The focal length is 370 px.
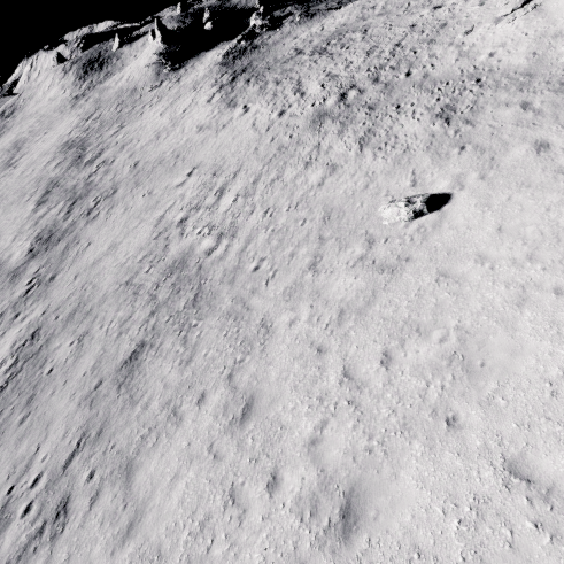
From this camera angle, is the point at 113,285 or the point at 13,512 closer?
the point at 13,512

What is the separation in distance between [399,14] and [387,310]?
31.7 m

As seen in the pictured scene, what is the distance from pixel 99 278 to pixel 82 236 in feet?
21.4

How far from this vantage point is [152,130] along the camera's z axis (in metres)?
36.4

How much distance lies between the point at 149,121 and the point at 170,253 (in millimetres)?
25601

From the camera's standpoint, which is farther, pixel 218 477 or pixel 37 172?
pixel 37 172

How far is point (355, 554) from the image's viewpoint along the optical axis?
20.9 ft

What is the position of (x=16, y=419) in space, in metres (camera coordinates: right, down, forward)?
(-10.86, 5.66, 14.18)

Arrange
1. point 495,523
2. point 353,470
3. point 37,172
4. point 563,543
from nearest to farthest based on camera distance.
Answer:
1. point 563,543
2. point 495,523
3. point 353,470
4. point 37,172

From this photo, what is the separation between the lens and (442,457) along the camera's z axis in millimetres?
7027

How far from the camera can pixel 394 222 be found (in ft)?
45.7

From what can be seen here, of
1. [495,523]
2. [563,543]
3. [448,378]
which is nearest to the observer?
[563,543]

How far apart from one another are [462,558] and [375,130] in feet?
60.3

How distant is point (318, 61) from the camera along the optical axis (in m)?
31.4

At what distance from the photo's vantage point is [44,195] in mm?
34668

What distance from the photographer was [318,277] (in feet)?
44.6

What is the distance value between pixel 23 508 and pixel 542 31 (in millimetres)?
27874

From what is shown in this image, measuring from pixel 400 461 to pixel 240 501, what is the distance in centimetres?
383

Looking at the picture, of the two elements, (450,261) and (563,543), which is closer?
(563,543)

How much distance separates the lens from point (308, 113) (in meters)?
24.8

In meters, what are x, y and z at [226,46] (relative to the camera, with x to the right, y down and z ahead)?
(-7.14, -29.57, 49.54)

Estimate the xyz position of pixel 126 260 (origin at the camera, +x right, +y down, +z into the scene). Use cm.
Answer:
(-896, -117, 2105)

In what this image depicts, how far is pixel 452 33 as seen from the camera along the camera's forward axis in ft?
76.2
